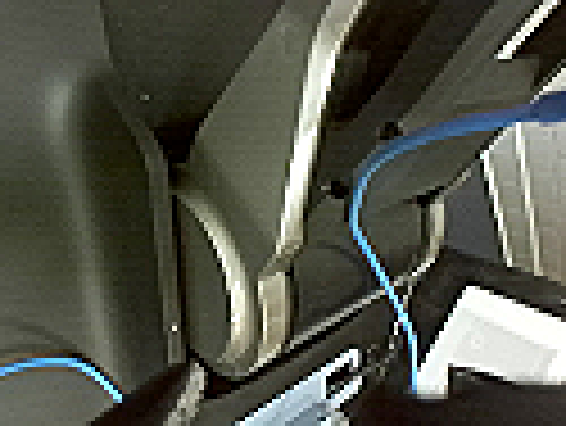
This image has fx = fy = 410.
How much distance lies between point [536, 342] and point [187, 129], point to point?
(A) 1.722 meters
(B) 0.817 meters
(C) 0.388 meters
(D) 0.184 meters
B
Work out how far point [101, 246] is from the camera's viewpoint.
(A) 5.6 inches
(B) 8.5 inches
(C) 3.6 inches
B
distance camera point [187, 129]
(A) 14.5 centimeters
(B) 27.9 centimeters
B
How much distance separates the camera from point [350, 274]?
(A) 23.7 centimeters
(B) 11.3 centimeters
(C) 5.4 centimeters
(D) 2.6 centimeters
A
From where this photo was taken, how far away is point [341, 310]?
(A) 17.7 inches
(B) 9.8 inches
B
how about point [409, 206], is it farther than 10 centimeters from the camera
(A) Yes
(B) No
A
